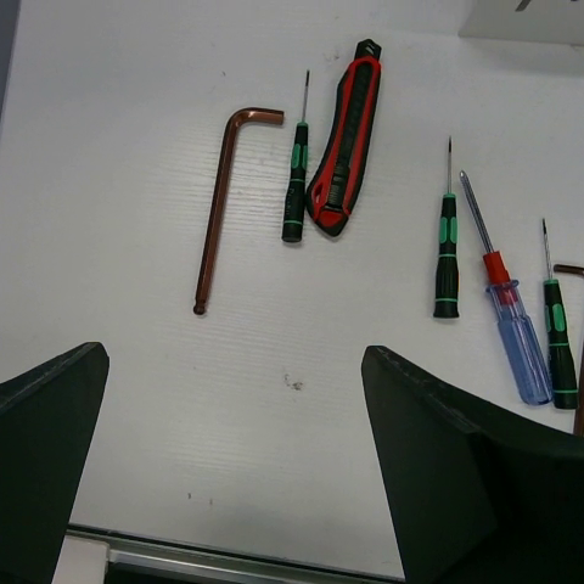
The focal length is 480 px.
The distance separating the copper hex key at [220, 198] from the fingertips is 0.263 meters.
The Euclidean distance from the gripper fingertips to the green screwdriver at [295, 189] is 0.254 meters.
The left/right displacement of the red-handled pliers at [347, 139] relative to the tool tip is 0.080 meters right.
Measured from the fingertips, the blue screwdriver at [509, 323] is 0.290 meters away.
